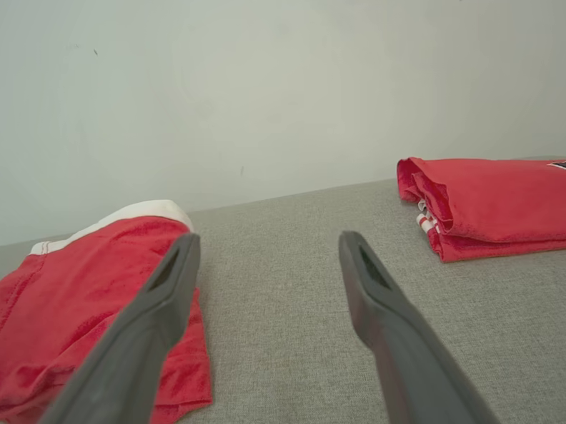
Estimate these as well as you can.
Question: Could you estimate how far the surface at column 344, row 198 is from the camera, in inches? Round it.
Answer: 17

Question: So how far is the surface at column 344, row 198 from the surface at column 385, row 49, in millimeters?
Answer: 280

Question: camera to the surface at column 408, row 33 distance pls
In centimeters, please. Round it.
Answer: 55

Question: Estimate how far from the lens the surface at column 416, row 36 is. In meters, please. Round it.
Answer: 0.55

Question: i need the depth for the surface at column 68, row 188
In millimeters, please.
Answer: 698

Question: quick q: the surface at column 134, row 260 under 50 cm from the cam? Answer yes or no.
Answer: Yes

